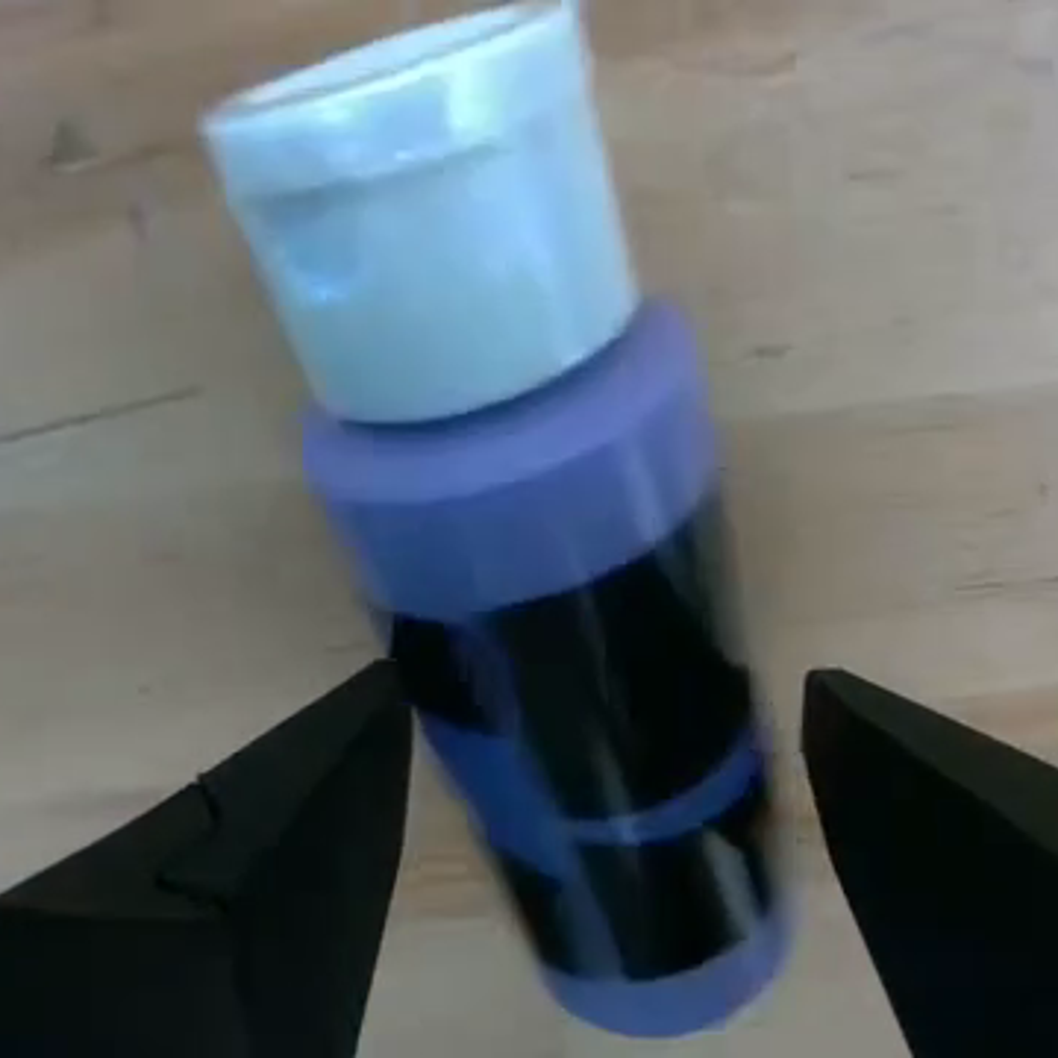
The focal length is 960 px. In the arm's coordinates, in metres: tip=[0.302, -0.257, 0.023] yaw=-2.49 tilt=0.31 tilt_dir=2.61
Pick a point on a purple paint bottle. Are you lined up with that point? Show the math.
Purple paint bottle: at (559, 630)
Spot straight below the gripper: (610, 704)
Gap right in the picture ≈ -0.009 m
Gap up in the picture ≈ 0.027 m
Picture right, in the arm's axes = (cos(yaw), sin(yaw)) = (cos(-2.49), sin(-2.49)) = (-0.795, -0.606)
Picture up, in the arm's axes = (-sin(yaw), cos(yaw)) = (0.606, -0.795)
Move = gap right × picture right + gap up × picture up = -0.009 × (-0.795, -0.606) + 0.027 × (0.606, -0.795) = (0.024, -0.016) m
Target = tip + move = (0.302, -0.257) + (0.024, -0.016) = (0.326, -0.273) m
Distance to move = √(0.024² + (-0.016)²) = 0.029 m
Lined up (within 0.02 m)? 0.029 ≥ 0.02, so no
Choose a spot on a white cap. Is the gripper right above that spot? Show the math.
White cap: at (430, 207)
Spot straight below the gripper: (610, 704)
Gap right in the picture ≈ -0.017 m
Gap up in the picture ≈ 0.060 m
Picture right, in the arm's axes = (cos(yaw), sin(yaw)) = (cos(-2.49), sin(-2.49)) = (-0.795, -0.606)
Picture up, in the arm's axes = (-sin(yaw), cos(yaw)) = (0.606, -0.795)
Move = gap right × picture right + gap up × picture up = -0.017 × (-0.795, -0.606) + 0.060 × (0.606, -0.795) = (0.050, -0.037) m
Target = tip + move = (0.302, -0.257) + (0.050, -0.037) = (0.352, -0.294) m
Distance to move = √(0.050² + (-0.037)²) = 0.062 m
Lined up (within 0.02 m)? 0.062 ≥ 0.02, so no
